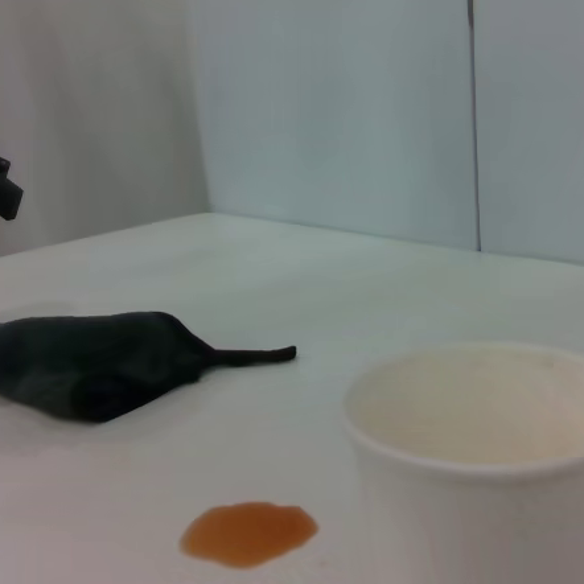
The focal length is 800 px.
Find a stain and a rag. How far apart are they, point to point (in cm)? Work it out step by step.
Stain: at (247, 531), depth ≈ 29.2 cm
Rag: at (79, 361), depth ≈ 41.2 cm
Gap across the image ≈ 11.2 cm
Depth gap = 41.2 − 29.2 = 12.0 cm
Distance = √(gap across the image² + depth gap²) = √(11.2² + 12.0²) = 16.4 cm
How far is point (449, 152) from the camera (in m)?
0.631
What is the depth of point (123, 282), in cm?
63.8
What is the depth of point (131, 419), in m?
0.393
